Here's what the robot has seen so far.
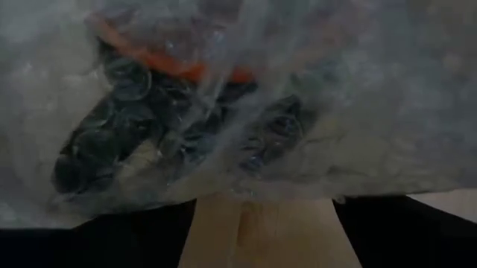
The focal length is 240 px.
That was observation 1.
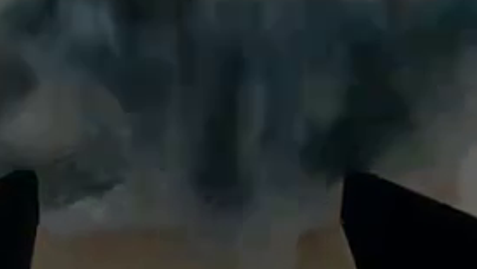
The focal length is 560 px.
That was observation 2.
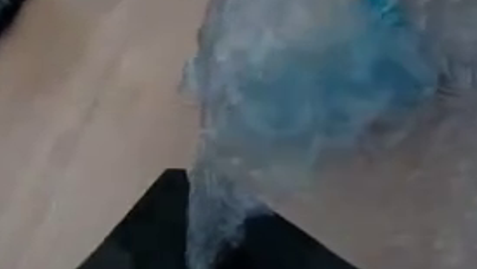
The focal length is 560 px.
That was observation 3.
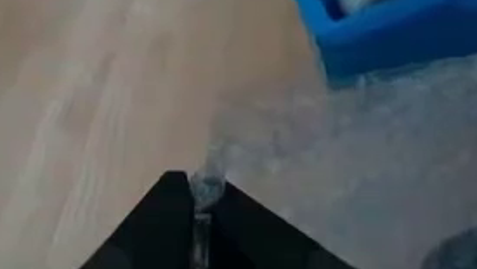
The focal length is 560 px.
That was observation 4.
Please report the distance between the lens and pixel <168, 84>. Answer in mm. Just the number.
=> 336
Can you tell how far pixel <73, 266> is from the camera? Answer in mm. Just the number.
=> 288
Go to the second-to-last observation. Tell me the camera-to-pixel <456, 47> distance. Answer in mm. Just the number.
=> 327
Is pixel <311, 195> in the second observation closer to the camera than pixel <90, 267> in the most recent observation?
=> No.
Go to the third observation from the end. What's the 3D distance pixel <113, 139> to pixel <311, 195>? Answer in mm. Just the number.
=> 66
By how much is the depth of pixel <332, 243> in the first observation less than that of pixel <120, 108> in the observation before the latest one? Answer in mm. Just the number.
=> 299
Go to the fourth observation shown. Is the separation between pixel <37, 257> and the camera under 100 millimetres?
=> No.
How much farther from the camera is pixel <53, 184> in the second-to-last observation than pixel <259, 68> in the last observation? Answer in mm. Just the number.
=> 92
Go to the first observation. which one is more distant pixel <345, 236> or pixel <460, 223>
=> pixel <345, 236>
